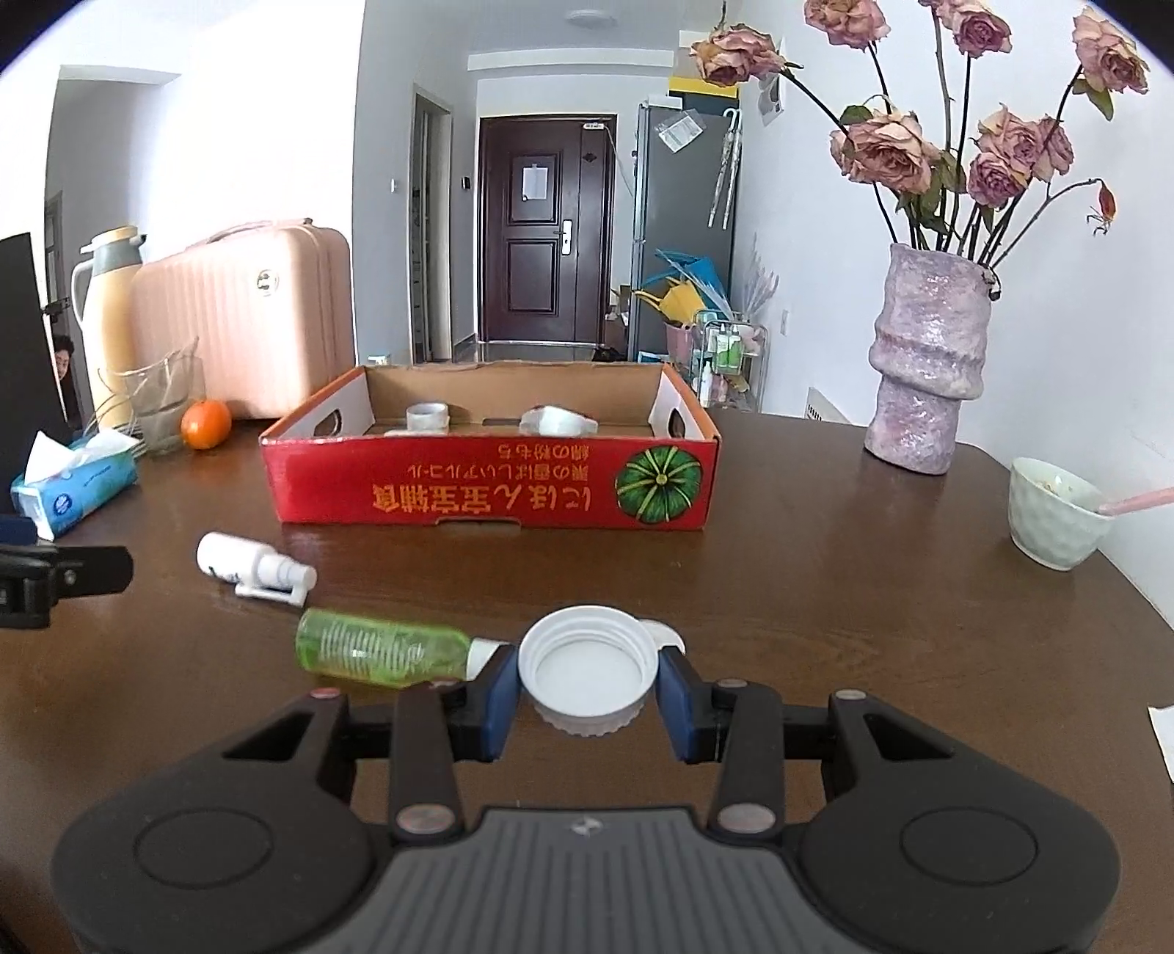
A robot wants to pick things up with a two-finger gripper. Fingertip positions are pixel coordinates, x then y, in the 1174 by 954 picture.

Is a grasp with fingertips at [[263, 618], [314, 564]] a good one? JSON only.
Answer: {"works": true}

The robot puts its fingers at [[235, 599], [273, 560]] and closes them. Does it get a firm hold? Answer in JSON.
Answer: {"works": true}

